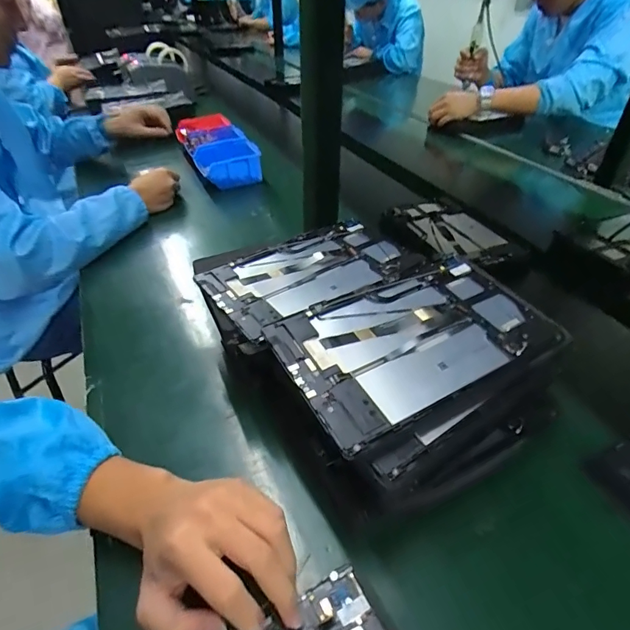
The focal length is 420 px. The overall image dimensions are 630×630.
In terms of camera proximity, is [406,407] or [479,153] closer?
[406,407]

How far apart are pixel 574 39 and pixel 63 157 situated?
1483mm

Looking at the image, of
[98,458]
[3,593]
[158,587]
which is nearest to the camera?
[158,587]

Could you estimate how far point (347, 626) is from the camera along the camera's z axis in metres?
0.295

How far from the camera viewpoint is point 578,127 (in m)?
1.236

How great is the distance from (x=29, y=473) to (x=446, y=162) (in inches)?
54.15

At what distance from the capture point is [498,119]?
1.232 metres

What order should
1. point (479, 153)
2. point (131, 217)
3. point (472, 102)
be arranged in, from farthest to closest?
point (479, 153) > point (472, 102) > point (131, 217)

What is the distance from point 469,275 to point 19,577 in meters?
0.611

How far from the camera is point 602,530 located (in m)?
0.398

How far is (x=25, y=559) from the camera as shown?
48.4cm

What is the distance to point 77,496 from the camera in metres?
0.342

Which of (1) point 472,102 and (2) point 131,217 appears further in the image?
(1) point 472,102

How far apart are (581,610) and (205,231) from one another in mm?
773

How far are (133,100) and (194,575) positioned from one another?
138.6 cm

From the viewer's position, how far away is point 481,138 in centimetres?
129.9

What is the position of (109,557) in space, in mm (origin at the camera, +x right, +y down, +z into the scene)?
(-178, 210, 363)

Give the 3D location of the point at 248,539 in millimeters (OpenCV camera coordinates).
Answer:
(-47, 159, 297)

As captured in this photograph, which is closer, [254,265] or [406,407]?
[406,407]

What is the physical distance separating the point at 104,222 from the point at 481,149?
3.707 feet

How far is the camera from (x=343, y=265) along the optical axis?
19.71 inches

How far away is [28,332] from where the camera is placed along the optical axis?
0.883 m

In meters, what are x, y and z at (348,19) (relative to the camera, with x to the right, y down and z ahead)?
(0.158, -1.381, 1.961)
